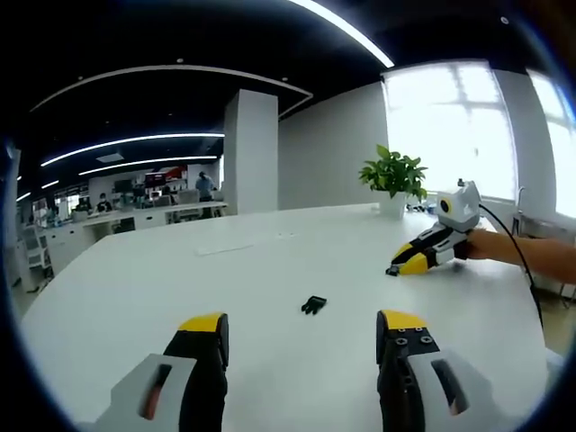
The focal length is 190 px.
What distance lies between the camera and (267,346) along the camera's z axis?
0.496ft

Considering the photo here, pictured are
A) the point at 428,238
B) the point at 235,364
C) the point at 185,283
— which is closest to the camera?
the point at 235,364

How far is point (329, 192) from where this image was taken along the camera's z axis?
313.6 centimetres

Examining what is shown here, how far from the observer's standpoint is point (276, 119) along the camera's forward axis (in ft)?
9.587

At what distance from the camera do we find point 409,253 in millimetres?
303

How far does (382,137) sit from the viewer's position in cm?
218.7

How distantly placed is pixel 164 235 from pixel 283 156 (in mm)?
3798

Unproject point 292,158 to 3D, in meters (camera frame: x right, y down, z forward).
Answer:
(-0.085, -1.429, 3.803)

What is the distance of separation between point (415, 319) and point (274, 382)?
0.111m

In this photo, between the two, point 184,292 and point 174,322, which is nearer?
point 174,322

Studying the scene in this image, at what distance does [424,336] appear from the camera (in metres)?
0.067

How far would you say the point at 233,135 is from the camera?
2.734m

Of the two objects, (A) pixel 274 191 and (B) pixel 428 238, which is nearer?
(B) pixel 428 238

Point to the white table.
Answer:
(135,297)

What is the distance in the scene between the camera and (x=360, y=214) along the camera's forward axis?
977 mm

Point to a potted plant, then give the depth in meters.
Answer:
[394, 177], 0.815 meters

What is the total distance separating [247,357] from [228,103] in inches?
150.63

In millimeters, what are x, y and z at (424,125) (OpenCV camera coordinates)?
(1564, -1251, 1706)

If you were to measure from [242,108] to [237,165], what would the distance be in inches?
38.25
